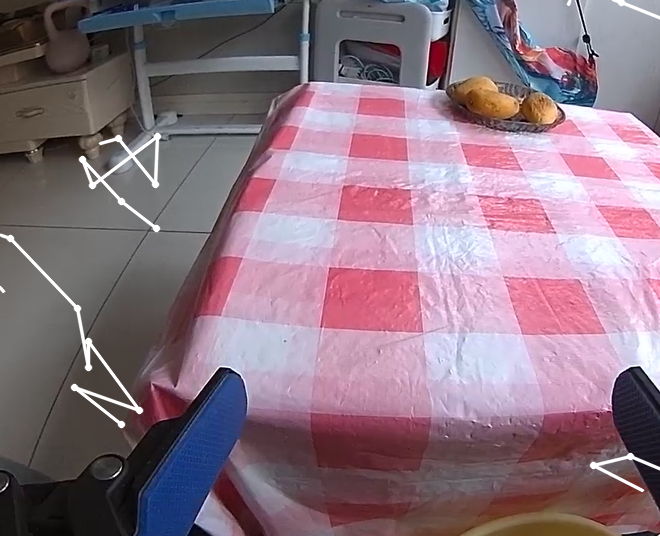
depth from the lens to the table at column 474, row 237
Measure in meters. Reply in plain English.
It's about 0.311 metres away.

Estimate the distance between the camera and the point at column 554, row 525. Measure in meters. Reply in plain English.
Roughly 0.292 metres from the viewpoint.

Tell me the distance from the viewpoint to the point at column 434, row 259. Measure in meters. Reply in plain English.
0.292 metres or so.

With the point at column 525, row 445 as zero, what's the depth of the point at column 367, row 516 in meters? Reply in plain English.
It's 0.083 metres farther away.

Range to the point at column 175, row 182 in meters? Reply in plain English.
The depth is 1.257 metres.

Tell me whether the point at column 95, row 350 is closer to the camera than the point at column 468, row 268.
No

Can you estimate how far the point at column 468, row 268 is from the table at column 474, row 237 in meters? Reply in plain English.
roughly 0.037 metres

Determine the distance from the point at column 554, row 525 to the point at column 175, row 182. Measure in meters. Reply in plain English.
Around 1.235 metres.

